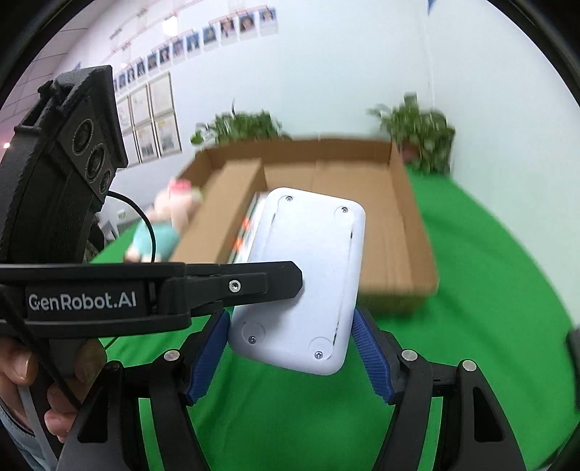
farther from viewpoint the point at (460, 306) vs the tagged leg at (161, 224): Not in the image.
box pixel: (384, 232)
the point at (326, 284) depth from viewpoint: 0.117 m.
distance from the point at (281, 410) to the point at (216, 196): 0.336 m.
